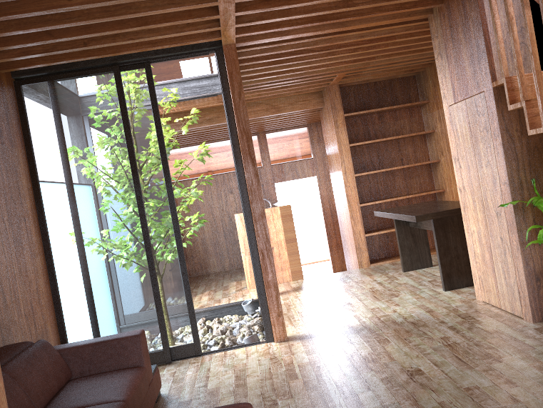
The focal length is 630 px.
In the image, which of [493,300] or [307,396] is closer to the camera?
[307,396]

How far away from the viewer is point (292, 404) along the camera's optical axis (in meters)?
3.42

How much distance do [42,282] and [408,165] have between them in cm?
476

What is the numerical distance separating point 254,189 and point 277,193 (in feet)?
25.2

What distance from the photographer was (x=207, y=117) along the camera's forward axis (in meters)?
8.14

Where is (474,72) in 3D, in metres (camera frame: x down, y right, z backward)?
(-0.91, 1.40, -4.29)

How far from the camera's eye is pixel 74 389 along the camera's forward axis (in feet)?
11.0

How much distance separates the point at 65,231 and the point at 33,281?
1.62ft

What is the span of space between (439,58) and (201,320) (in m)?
3.66

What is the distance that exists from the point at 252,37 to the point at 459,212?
2.32m

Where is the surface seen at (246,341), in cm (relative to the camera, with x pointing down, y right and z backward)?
(109, -20, -507)

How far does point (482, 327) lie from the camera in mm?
4199

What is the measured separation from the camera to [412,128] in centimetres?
823

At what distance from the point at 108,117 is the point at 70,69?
1.46 ft

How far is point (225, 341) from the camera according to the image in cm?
574

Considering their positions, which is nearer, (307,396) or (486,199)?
(307,396)

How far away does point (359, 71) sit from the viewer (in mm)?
7035

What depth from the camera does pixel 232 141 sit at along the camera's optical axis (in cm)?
486

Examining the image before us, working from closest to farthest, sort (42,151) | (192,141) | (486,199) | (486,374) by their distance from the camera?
1. (486,374)
2. (486,199)
3. (42,151)
4. (192,141)

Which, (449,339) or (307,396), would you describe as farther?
(449,339)

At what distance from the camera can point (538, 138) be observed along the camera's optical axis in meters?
4.06

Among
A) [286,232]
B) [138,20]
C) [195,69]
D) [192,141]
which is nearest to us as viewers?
[138,20]

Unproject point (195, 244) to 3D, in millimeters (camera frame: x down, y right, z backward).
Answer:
(638, -1206, -10214)
